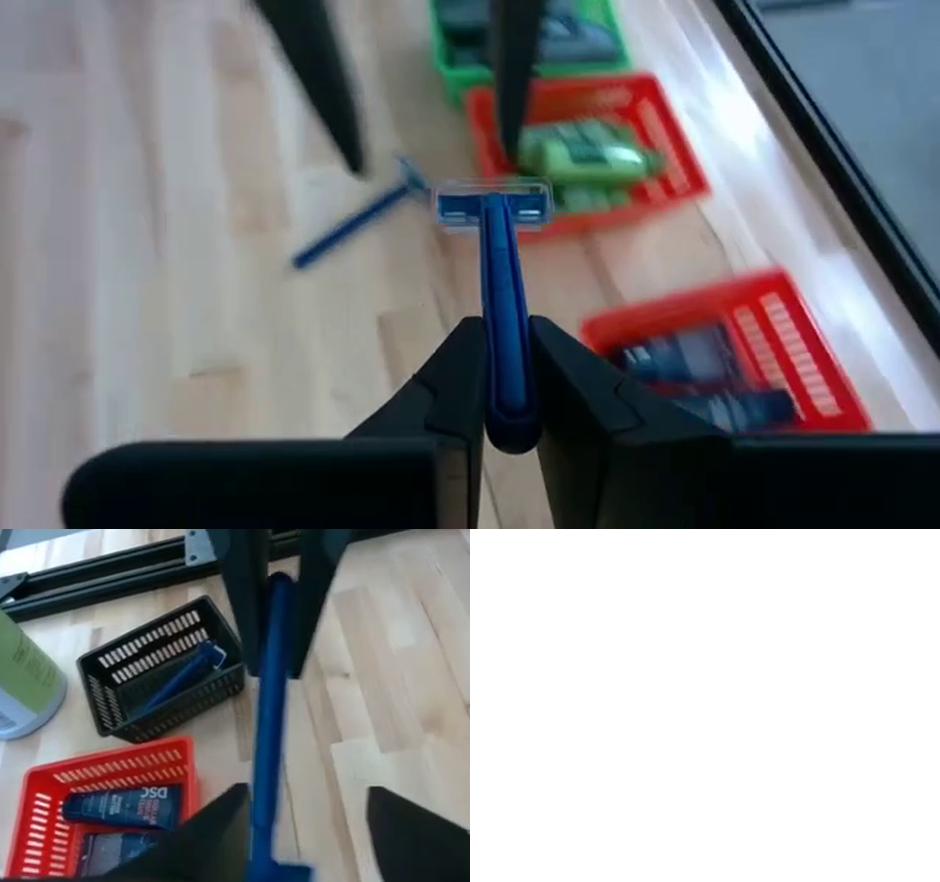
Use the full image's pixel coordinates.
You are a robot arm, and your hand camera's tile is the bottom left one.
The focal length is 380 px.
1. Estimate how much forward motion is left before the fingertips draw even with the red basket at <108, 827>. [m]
Approximately 0.201 m.
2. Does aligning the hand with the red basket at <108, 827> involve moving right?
No.
